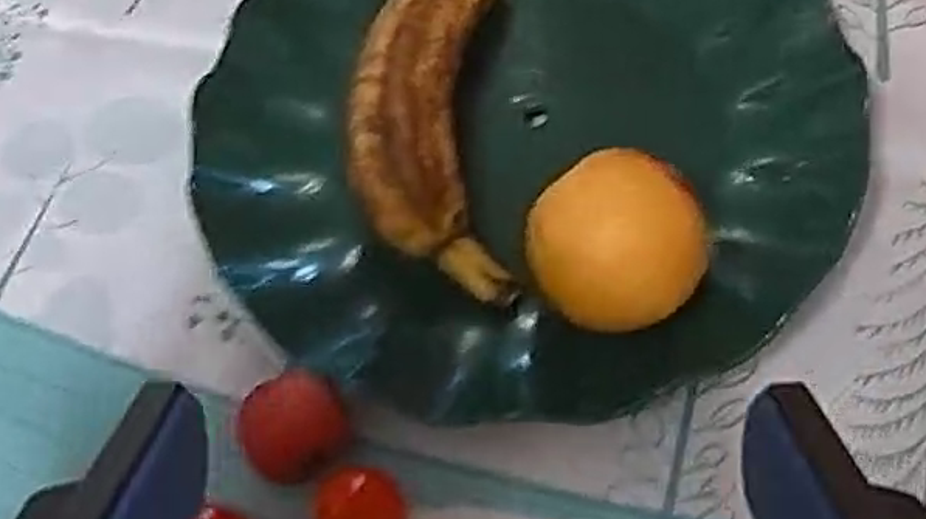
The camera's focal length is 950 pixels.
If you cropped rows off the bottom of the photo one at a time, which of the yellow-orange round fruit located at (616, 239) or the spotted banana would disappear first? the yellow-orange round fruit
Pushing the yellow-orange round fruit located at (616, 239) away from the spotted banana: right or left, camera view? right
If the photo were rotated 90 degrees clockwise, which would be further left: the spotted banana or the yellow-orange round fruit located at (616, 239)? the yellow-orange round fruit
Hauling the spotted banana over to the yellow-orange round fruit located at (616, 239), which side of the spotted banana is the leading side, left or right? right
